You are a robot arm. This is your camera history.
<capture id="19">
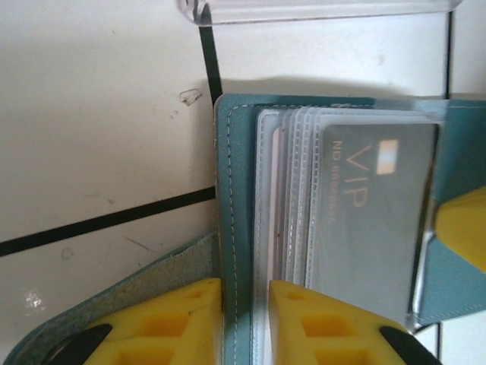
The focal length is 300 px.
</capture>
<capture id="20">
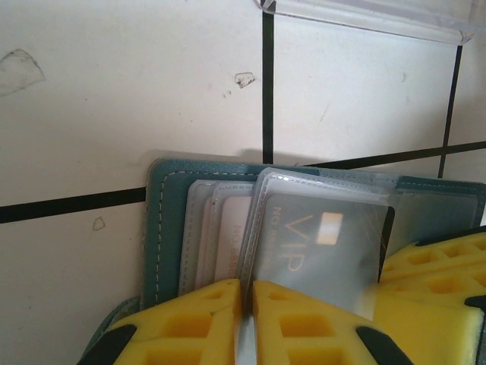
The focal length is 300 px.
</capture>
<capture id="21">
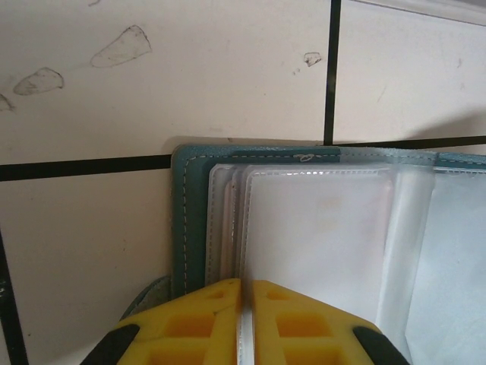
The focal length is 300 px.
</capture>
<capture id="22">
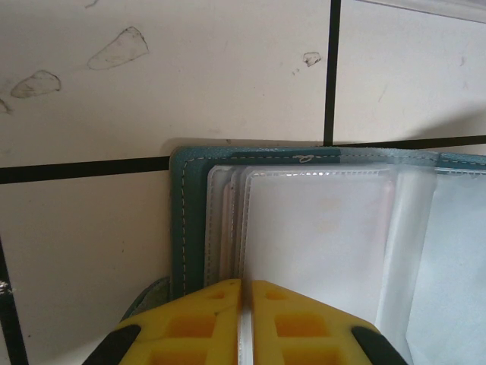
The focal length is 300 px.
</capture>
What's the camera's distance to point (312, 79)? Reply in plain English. Looks like 9.7 cm.
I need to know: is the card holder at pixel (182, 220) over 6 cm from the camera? yes
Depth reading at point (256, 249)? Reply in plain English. Somewhere near 9.3 cm.
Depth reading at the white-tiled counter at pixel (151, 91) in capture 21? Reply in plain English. Its depth is about 8.0 cm.
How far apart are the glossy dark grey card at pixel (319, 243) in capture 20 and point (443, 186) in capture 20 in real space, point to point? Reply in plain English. The distance is about 7.8 cm.
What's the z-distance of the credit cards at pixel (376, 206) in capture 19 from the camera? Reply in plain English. 10.6 cm, roughly.
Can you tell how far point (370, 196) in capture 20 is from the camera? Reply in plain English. Maybe 11.4 cm.
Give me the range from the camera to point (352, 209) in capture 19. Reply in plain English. Point (352, 209) in capture 19 sits about 10.2 cm away.
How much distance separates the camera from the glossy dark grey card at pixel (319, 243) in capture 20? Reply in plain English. Estimated at 10.3 cm.
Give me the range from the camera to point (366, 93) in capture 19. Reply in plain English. 10.9 cm, roughly.
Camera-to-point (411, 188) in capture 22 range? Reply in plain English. About 11.7 cm.
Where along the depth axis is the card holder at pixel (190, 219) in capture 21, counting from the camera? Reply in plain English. It's about 8.9 cm away.
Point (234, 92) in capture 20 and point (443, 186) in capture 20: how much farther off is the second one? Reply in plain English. About 5.1 cm.
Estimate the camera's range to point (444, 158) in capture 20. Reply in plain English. Maybe 14.4 cm.
